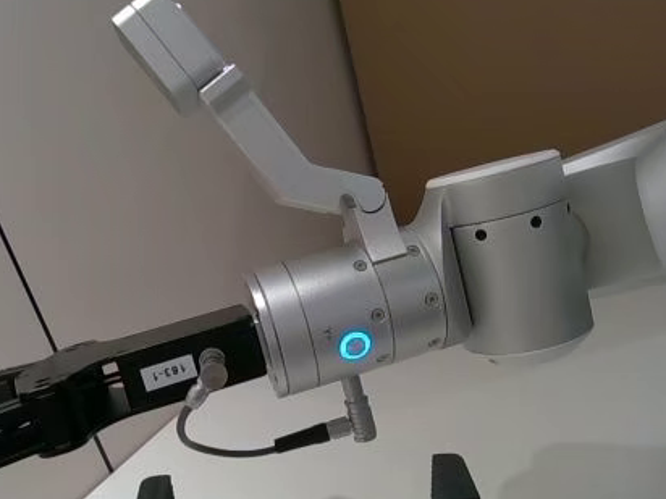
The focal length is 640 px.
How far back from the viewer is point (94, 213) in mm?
583

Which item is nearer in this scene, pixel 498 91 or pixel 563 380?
pixel 563 380

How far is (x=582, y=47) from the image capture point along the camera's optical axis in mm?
721

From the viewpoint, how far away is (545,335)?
0.865ft

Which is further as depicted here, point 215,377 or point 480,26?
point 480,26

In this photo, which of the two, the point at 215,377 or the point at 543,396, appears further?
the point at 543,396

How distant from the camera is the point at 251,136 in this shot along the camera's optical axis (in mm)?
253

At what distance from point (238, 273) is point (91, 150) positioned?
0.238 meters

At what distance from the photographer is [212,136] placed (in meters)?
0.722

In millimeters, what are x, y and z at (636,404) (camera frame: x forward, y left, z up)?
(469, -216, -112)

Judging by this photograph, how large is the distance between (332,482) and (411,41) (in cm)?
57.0

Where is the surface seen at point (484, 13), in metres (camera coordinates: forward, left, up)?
(0.761, -0.171, 0.269)

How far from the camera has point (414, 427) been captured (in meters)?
0.501

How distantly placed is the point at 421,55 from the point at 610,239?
59.9 centimetres

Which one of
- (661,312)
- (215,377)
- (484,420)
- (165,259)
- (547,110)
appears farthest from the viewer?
(547,110)

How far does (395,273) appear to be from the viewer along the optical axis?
0.851 feet

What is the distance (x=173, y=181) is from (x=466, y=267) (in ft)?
1.525

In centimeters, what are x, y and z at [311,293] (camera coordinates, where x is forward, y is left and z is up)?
(25.1, 0.9, -1.7)

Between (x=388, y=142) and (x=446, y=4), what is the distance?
0.192 metres

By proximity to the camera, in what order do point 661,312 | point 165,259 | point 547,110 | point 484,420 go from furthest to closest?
point 547,110 > point 165,259 > point 661,312 > point 484,420

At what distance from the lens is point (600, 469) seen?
416 millimetres

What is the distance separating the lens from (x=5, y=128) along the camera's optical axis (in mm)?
511

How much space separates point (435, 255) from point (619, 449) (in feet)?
0.841
